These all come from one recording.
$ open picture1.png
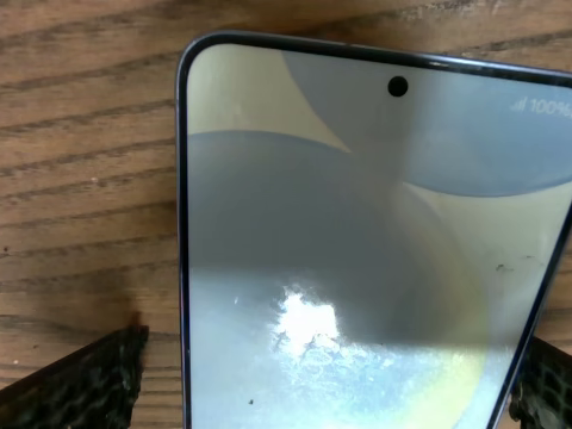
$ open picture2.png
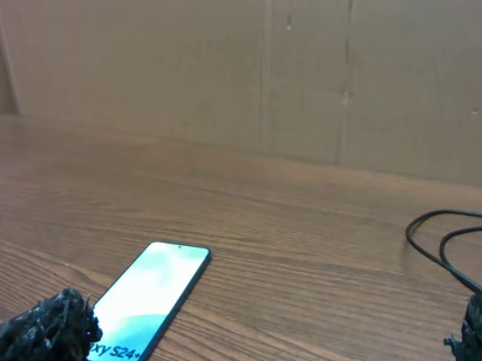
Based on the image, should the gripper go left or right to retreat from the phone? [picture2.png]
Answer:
right
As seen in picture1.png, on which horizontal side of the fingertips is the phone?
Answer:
right
